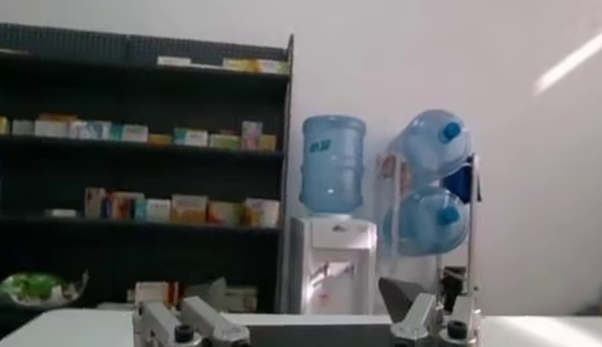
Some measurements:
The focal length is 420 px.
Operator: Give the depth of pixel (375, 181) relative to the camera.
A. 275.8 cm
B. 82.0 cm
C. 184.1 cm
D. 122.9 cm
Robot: C
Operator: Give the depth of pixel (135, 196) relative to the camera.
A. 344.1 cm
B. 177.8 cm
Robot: B
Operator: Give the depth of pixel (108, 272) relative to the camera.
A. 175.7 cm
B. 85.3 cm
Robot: A
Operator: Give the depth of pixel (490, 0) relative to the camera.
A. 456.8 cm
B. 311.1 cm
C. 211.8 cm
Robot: C
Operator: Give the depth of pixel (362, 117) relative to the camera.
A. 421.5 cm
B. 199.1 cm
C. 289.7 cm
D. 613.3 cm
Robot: B
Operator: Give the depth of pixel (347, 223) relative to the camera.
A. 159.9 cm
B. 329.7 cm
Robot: A
